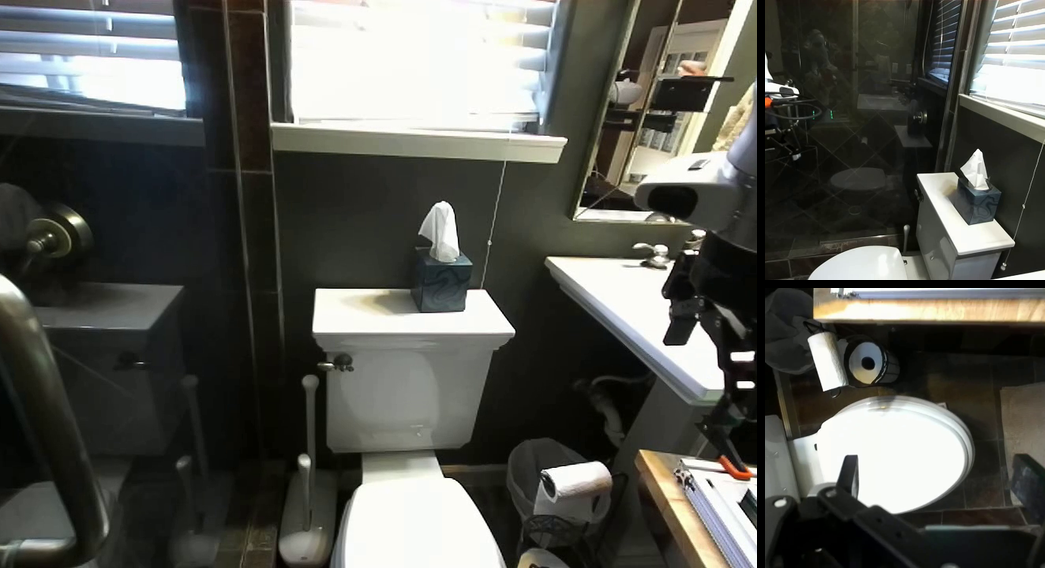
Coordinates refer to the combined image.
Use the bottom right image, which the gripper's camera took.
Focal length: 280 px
Seen from the camera, the paper roll located at x=828, y=361 lies at a depth of 23.8 in.
The paper roll located at x=828, y=361 has a width of 2.2 in.
The longest side of the paper roll located at x=828, y=361 is approximately 4.7 in.
The z-distance from the camera to the toilet lid located at x=900, y=450 is 32.3 in.
